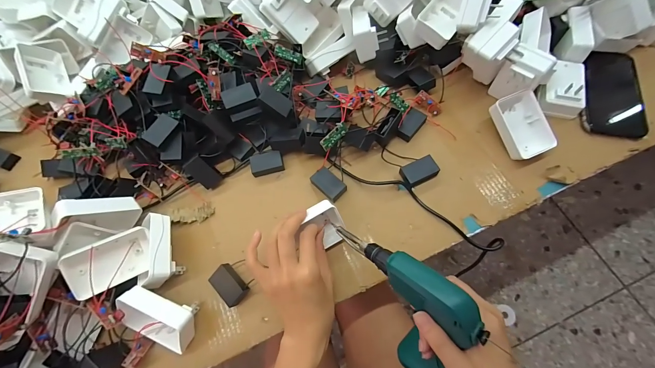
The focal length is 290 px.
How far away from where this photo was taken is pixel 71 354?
0.320m

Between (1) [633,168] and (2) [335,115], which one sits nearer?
(2) [335,115]

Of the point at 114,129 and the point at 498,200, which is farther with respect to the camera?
the point at 114,129

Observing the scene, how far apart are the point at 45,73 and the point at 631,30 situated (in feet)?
2.962

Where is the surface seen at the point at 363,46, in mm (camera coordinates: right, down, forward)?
(57, -217, 459)

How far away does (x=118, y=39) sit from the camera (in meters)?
0.480

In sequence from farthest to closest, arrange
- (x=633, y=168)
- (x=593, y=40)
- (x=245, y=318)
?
(x=633, y=168)
(x=593, y=40)
(x=245, y=318)

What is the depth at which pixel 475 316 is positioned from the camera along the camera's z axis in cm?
24.8

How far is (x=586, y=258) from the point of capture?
1.009 metres

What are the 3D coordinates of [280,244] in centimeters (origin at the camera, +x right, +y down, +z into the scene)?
(-5.1, 6.6, 32.1)

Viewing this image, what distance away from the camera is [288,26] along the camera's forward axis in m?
0.473

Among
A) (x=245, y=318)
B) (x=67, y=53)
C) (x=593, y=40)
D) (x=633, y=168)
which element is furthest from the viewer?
(x=633, y=168)

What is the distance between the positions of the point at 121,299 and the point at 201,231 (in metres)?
0.120

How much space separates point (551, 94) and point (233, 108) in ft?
1.528

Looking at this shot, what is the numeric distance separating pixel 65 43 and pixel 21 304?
429 millimetres

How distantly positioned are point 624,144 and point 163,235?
64.7 cm

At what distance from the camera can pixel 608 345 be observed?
0.907 m

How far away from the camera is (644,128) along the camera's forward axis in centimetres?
41.1

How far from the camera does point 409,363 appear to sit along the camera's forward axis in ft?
1.166

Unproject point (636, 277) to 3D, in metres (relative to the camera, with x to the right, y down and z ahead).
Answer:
(1.039, 0.315, 0.978)

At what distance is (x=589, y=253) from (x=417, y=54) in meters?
1.043

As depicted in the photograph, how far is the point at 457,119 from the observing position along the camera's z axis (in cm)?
45.2
